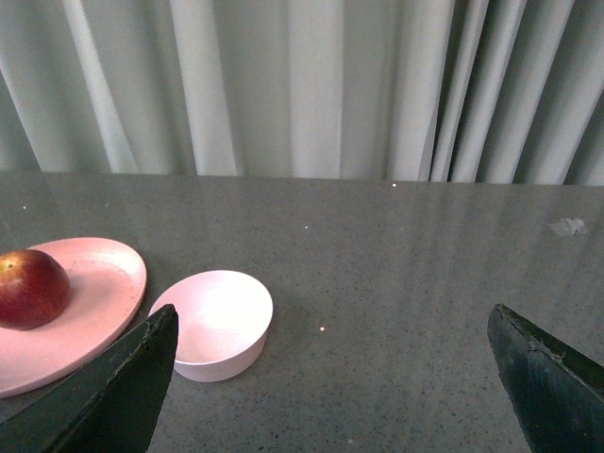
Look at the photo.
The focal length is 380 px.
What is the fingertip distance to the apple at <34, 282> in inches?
16.6
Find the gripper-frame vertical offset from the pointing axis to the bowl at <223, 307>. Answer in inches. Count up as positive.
-8.8
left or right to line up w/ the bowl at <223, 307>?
left
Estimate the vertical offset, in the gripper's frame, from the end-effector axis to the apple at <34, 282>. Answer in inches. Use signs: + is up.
-7.0
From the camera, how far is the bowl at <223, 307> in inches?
17.0
